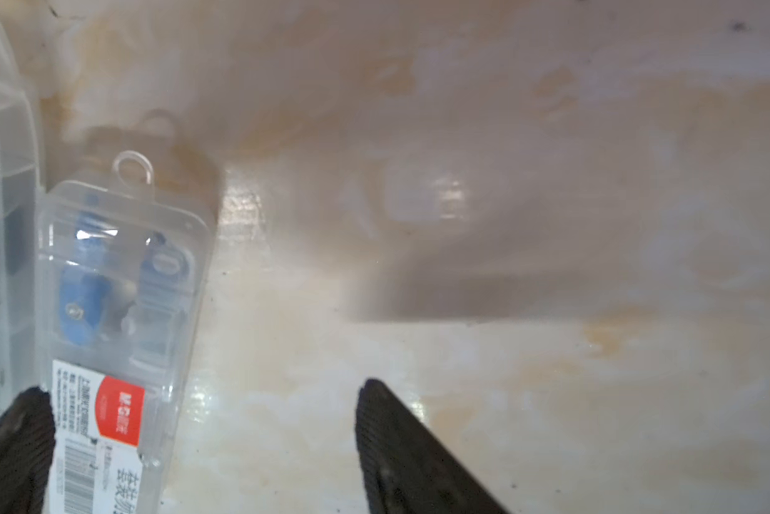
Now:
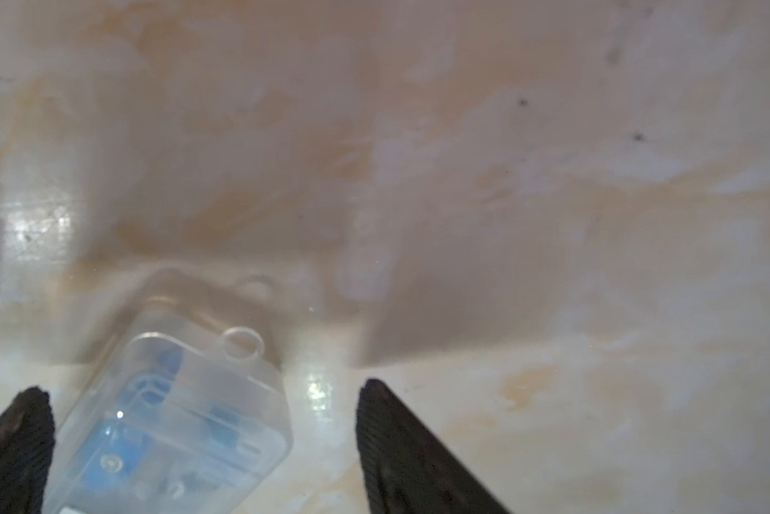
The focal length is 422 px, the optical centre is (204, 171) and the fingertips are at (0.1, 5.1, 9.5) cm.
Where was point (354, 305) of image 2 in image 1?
[404, 227]
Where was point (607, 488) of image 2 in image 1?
[733, 462]
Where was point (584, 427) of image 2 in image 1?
[696, 384]
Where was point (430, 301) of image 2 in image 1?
[489, 226]
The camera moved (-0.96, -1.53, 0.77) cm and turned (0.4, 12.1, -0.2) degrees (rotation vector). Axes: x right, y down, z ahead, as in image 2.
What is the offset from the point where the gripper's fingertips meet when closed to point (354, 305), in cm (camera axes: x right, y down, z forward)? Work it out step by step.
In image 1: (404, 227)
Lens distortion: small
Corrected for the turn = (404, 227) rotated by (-0.4, -12.1, 0.2) degrees = (303, 226)
Disparity in y = 226 − 305 = -79 px
Pixels from centre = 226 − 171 = 55 px
Depth = (focal length × move down − pixels from centre × move ahead) ÷ disparity = (422 × (-1.53) − 55 × 0.77) ÷ (-79) = (-645.66 − 42.35) ÷ (-79) = -688.01 ÷ (-79) = 8.7 cm
Right of the camera ≈ 3.1 cm
Down from the camera ≈ 2.6 cm
From the fingertips = (right, down, depth) − fingertips = (3.1, 2.6, 8.7) − (0.1, 5.1, 9.5) = (3.0, -2.5, -0.8) cm
Would the fingertips close on that exact spot? no
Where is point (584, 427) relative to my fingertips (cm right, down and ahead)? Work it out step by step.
In image 1: (696, 384)
Lens distortion: small
Corrected for the turn = (696, 384) rotated by (-0.4, -12.1, 0.2) degrees = (526, 350)
Disparity in y = 350 − 427 = -77 px
Pixels from centre = 350 − 171 = 179 px
Depth = (focal length × move down − pixels from centre × move ahead) ÷ disparity = (422 × (-1.53) − 179 × 0.77) ÷ (-77) = (-645.66 − 137.83) ÷ (-77) = -783.49 ÷ (-77) = 10.2 cm
Right of the camera ≈ 9.2 cm
Down from the camera ≈ 5.8 cm
From the fingertips = (right, down, depth) − fingertips = (9.2, 5.8, 10.2) − (0.1, 5.1, 9.5) = (9.1, 0.7, 0.7) cm
Would the fingertips close on that exact spot? no
